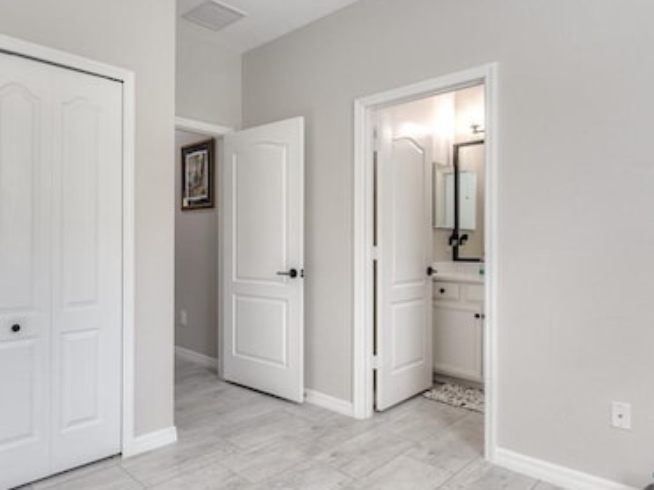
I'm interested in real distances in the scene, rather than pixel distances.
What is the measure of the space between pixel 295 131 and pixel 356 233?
0.88 metres

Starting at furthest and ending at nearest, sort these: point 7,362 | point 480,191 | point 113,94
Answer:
point 480,191 → point 113,94 → point 7,362

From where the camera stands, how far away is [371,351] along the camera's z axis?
133 inches

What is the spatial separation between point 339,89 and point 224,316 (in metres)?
2.01

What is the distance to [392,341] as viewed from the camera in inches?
139

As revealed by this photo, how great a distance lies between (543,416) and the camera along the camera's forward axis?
263 centimetres

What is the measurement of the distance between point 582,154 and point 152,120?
224 centimetres

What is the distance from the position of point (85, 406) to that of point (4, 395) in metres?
0.42

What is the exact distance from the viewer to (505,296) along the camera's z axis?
2.73 m

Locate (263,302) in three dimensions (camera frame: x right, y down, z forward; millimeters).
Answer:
(-514, 441, 3657)

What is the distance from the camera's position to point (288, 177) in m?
3.51

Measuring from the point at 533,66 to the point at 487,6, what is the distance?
452mm

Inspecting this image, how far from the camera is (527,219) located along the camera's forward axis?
105 inches

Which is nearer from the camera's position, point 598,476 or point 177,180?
point 598,476

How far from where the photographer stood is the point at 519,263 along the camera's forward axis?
269cm

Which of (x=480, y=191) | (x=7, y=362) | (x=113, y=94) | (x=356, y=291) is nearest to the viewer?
(x=7, y=362)

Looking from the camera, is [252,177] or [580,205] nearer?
[580,205]

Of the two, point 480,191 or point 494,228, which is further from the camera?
point 480,191

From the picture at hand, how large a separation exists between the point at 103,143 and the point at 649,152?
2603mm

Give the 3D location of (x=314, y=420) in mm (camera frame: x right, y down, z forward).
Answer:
(-109, 1175, 3243)

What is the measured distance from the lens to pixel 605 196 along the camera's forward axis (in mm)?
2454

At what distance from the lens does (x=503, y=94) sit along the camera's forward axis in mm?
2719

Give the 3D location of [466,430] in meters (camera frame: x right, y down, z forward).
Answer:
(0.84, 1.16, 3.18)
